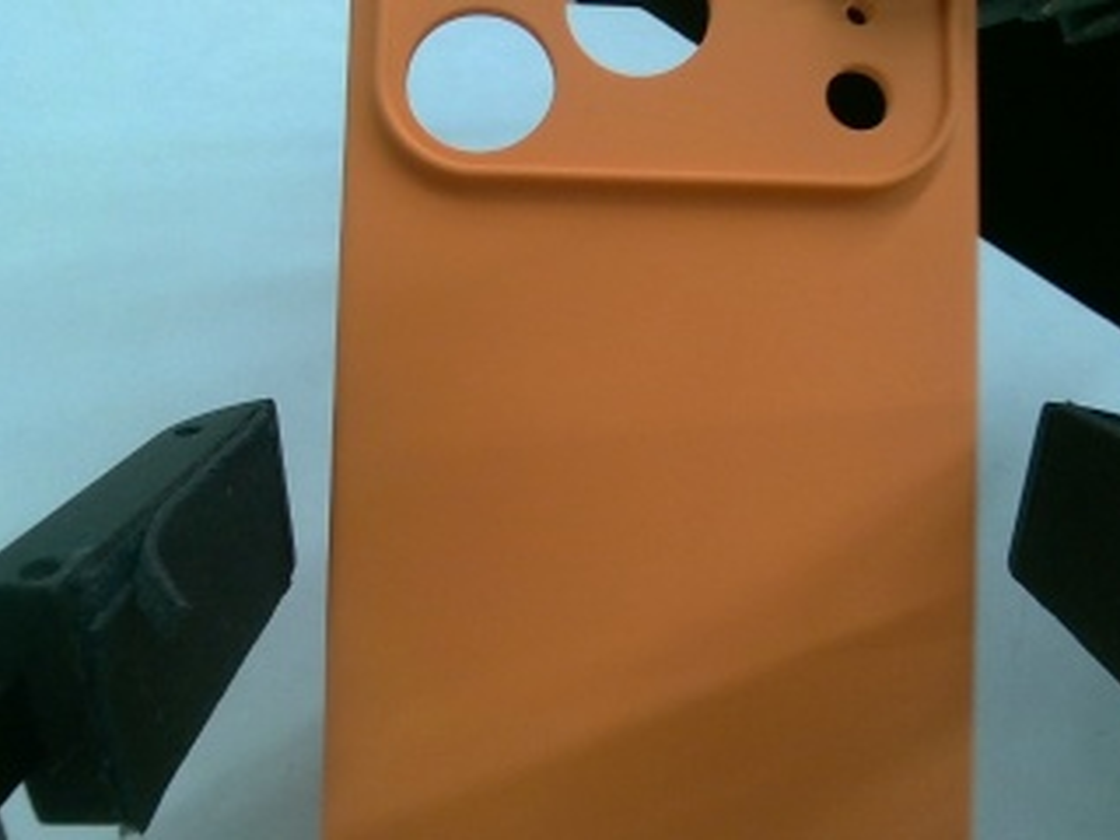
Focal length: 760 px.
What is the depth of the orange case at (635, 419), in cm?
7.5
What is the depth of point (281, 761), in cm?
12.2
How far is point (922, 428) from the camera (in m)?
0.075
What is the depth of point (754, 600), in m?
0.073
